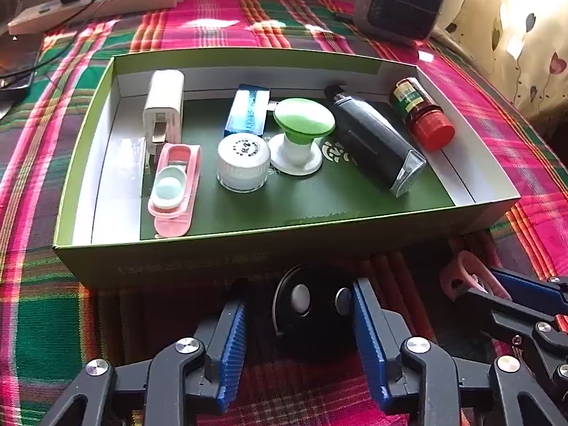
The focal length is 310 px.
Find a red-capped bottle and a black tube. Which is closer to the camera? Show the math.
Red-capped bottle: pixel (423, 111), depth ≈ 20.4 cm
Black tube: pixel (372, 138), depth ≈ 17.2 cm
Depths: 17.2 < 20.4
Closer: black tube
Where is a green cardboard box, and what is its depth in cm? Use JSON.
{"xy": [180, 263], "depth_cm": 10.7}
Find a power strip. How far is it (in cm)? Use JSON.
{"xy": [95, 9], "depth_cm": 27.1}
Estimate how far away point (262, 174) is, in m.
0.15
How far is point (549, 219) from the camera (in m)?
0.21
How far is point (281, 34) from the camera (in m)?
0.31
